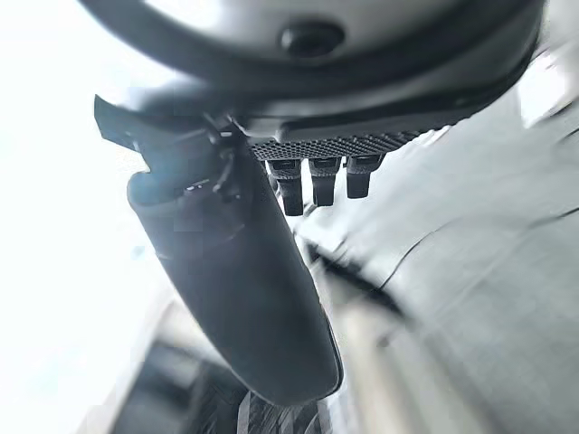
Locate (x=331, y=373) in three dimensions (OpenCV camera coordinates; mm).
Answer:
(15, 50, 93)

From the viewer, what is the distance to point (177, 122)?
5.6 centimetres

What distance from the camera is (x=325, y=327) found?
0.298 ft

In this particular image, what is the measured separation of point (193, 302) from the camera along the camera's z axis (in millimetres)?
69

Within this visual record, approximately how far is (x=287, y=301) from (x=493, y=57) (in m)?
0.071

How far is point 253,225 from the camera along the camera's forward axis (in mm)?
67

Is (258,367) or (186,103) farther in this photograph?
(258,367)

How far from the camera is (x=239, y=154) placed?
62mm

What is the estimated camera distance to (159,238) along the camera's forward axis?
60 millimetres

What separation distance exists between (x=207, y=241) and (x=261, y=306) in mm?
25

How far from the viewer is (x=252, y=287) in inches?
2.84

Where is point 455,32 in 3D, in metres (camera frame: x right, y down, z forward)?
(0.030, -0.034, 0.048)

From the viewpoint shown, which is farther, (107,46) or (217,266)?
(217,266)

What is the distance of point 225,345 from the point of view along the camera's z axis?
75 mm

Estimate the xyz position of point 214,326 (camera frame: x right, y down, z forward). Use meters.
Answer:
(-0.019, 0.027, 0.073)

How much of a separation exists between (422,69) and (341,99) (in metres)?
0.015

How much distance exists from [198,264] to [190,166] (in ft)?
0.075

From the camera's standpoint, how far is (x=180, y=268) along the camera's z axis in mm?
64

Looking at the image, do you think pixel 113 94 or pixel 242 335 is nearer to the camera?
pixel 113 94
